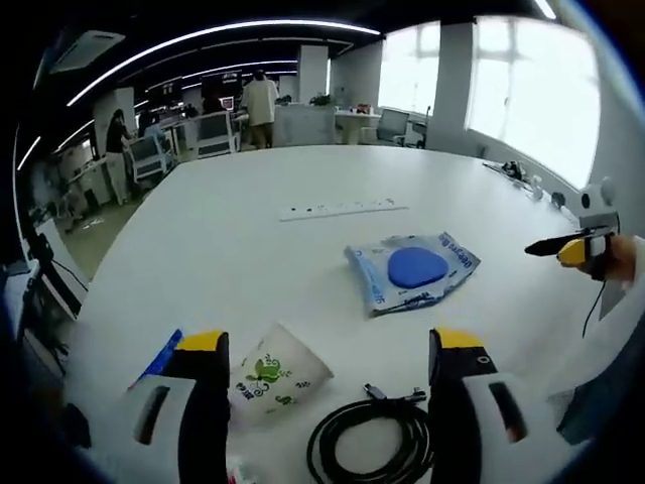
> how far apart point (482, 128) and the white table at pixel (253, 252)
286.4 cm.
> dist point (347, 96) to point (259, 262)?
618.3 cm.
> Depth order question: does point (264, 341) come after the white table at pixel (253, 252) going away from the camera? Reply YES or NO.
NO.
